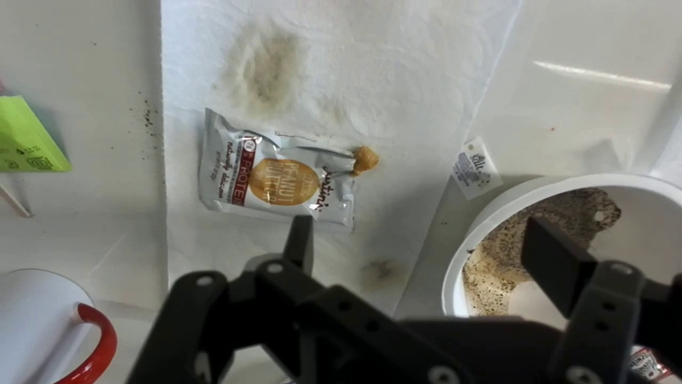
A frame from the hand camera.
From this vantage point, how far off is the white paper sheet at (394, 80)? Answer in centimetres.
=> 22.6
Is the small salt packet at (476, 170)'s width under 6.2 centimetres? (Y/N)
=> Y
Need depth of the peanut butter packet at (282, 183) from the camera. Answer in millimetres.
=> 253
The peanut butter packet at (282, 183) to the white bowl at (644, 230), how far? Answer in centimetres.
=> 23.2
